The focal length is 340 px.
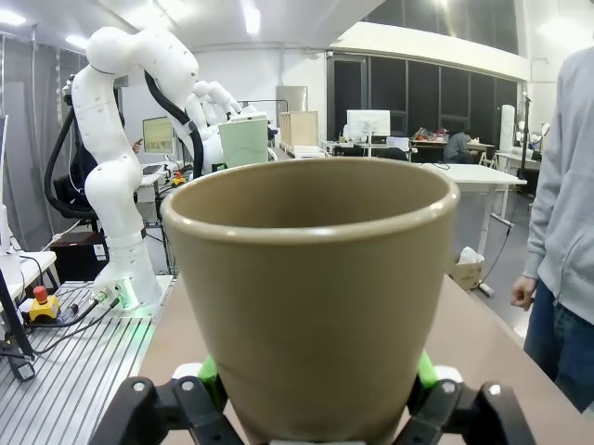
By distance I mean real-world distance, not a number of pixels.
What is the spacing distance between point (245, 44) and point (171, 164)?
3605 millimetres

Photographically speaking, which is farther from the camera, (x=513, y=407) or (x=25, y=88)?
(x=25, y=88)

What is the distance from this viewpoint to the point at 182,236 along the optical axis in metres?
0.064

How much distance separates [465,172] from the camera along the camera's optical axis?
78.41 inches

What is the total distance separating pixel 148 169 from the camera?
2782 mm

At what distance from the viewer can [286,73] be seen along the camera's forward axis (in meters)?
5.478

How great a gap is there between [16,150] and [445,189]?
4423mm

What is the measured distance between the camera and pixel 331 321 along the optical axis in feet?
0.204

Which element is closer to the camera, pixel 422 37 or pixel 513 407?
pixel 513 407

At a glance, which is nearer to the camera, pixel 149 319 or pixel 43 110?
pixel 149 319

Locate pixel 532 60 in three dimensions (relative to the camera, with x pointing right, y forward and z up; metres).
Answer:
(4.804, 4.904, 3.582)

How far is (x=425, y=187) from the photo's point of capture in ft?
0.301

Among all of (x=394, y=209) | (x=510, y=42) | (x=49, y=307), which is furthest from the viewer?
(x=510, y=42)

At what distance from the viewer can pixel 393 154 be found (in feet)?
6.634

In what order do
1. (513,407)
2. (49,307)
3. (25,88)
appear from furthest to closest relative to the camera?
1. (25,88)
2. (49,307)
3. (513,407)

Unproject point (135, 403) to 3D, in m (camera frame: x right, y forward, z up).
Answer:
(-0.045, 0.077, -0.047)

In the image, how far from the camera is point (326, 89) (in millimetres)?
5607

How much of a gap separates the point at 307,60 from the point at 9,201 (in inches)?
203.51

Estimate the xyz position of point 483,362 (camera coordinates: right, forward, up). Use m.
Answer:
(0.284, 0.429, -0.193)

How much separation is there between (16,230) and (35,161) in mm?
977

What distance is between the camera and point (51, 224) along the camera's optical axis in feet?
12.229

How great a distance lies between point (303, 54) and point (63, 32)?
4016mm

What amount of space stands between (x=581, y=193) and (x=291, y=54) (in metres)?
5.866
